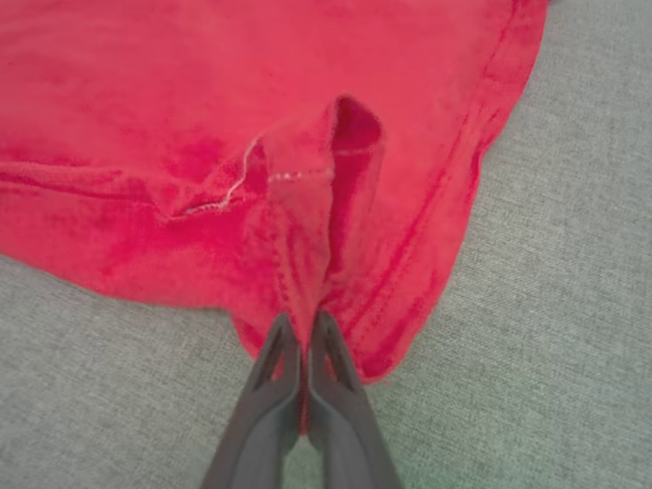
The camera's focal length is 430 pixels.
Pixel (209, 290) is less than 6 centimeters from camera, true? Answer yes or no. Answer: no
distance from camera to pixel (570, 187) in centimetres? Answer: 16.9 centimeters
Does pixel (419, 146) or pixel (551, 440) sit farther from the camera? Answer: pixel (419, 146)
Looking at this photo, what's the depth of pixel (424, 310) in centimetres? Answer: 13.6 centimeters
